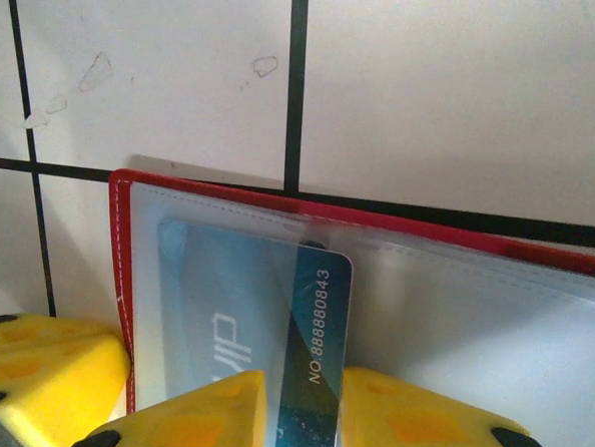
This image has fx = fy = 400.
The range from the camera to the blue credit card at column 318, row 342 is 0.088 meters.
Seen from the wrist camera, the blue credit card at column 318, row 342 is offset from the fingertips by 0.004 meters right.
